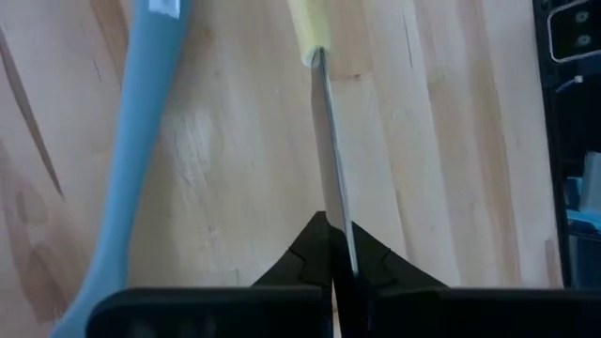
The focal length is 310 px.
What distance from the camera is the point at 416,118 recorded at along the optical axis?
211 mm

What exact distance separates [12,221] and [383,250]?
0.474ft

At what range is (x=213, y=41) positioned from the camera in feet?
0.496

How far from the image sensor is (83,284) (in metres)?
0.132

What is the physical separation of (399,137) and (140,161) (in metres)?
0.155

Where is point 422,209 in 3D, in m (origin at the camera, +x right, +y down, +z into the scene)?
(0.085, 0.027, 0.217)

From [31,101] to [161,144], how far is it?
1.98 inches

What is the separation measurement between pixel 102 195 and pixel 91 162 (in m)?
0.015

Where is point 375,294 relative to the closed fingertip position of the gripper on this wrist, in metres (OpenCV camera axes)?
(0.004, 0.005, -0.051)

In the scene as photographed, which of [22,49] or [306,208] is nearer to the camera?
[22,49]

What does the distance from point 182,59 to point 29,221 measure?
0.095 m

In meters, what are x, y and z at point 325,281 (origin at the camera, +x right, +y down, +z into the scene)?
(0.004, 0.022, 0.061)

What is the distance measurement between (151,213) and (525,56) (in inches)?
12.37

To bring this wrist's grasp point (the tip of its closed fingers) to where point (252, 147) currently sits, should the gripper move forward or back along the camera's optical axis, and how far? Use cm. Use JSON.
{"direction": "forward", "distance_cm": 5.2}

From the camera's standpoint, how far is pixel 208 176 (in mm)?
153

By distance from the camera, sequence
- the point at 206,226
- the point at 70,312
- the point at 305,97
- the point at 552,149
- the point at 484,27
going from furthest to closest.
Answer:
the point at 552,149, the point at 484,27, the point at 305,97, the point at 206,226, the point at 70,312

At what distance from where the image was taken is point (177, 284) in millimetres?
149

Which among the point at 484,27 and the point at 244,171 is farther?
the point at 484,27

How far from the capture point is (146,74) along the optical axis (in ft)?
0.418

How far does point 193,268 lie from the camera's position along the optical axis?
15.2cm

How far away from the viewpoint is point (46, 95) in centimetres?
12.4

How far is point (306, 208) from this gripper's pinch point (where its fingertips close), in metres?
0.068

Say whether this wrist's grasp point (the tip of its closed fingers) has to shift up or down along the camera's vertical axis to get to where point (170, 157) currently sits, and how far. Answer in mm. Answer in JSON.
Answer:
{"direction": "up", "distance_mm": 26}

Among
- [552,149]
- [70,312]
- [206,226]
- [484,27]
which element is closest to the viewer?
[70,312]

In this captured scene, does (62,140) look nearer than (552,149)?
Yes

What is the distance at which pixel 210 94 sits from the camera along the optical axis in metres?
0.152

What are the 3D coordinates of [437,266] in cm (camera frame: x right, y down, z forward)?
(10.0, 7.1, 22.6)
